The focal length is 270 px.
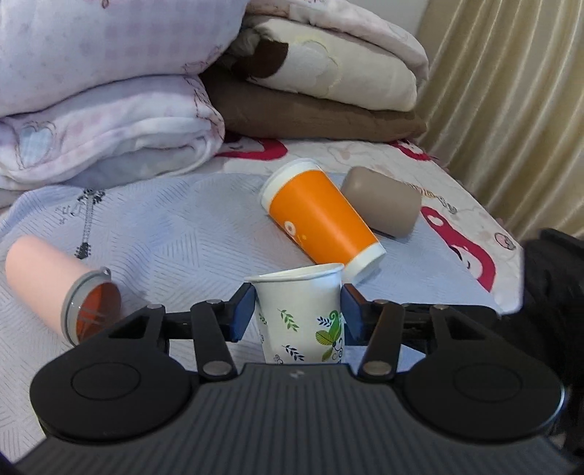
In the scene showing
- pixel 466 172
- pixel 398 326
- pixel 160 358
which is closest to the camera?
pixel 160 358

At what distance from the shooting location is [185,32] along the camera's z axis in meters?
0.24

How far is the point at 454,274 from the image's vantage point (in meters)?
0.36

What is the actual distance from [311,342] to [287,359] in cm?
1.8

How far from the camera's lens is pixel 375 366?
0.199 feet

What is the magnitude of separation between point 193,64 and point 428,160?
0.72 meters

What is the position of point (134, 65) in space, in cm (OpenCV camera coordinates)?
(-19.3, -19.4, 24.3)

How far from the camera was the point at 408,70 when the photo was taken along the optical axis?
0.60 metres

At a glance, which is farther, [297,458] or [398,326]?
[398,326]

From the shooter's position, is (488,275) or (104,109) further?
(488,275)

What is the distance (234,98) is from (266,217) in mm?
264

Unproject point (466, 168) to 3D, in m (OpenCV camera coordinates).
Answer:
(0.720, -0.244, 0.961)

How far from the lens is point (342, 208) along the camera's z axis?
27.8 centimetres

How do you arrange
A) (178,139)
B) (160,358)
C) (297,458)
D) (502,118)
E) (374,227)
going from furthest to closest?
1. (502,118)
2. (374,227)
3. (178,139)
4. (160,358)
5. (297,458)

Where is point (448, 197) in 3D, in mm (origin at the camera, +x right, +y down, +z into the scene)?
(399, -76, 626)

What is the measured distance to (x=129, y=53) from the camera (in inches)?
8.66

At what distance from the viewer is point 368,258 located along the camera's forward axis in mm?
247

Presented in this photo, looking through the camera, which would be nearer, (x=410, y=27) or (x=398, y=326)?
(x=398, y=326)

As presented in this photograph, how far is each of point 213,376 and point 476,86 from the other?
1270 mm

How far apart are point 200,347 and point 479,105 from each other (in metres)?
1.25

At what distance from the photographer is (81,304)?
0.13 meters

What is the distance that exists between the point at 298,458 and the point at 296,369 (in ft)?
0.09

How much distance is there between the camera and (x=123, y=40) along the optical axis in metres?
0.20
